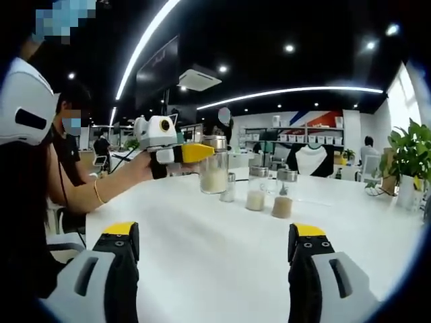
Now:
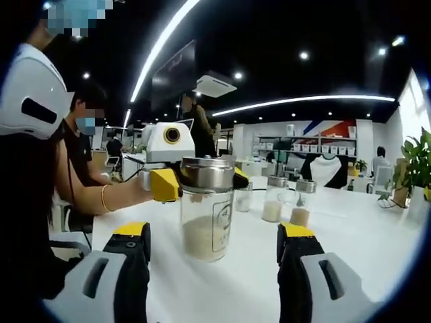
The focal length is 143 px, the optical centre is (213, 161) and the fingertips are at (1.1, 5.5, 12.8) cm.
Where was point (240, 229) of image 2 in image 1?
[226, 219]
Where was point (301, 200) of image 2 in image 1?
[284, 189]
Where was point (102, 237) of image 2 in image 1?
[95, 234]
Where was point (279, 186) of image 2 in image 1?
[260, 176]
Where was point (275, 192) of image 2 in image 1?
[257, 182]
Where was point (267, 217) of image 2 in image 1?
[250, 206]
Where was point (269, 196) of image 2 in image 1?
[251, 186]
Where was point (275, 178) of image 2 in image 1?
[257, 168]
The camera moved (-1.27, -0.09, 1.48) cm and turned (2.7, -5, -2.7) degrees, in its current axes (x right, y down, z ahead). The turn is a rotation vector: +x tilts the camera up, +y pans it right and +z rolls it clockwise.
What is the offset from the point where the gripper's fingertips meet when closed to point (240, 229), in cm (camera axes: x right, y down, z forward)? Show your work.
In image 1: (226, 219)
Lens distortion: small
Corrected for the turn = (226, 219) rotated by (-2.7, 5, 2.7) degrees = (236, 229)
Shift in x = 236 - 240 = -4 px, too small to triangulate
Depth by eye ≈ 29.9 cm
Right of the camera ≈ 6.3 cm
Down from the camera ≈ 15.9 cm
Offset = (right, down, depth) - fingertips = (6.3, 15.9, 29.9) - (1.1, 5.5, 12.8) = (5.2, 10.4, 17.1) cm
Would closing now pinch that exact spot? no
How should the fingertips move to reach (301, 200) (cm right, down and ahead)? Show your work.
In image 1: (284, 189)
Lens distortion: too large to triangulate
Depth by eye ≈ 28.0 cm
Right of the camera ≈ 20.6 cm
Down from the camera ≈ 9.1 cm
Offset = (right, down, depth) - fingertips = (20.6, 9.1, 28.0) - (1.1, 5.5, 12.8) = (19.5, 3.6, 15.2) cm
Would closing now pinch that exact spot? no
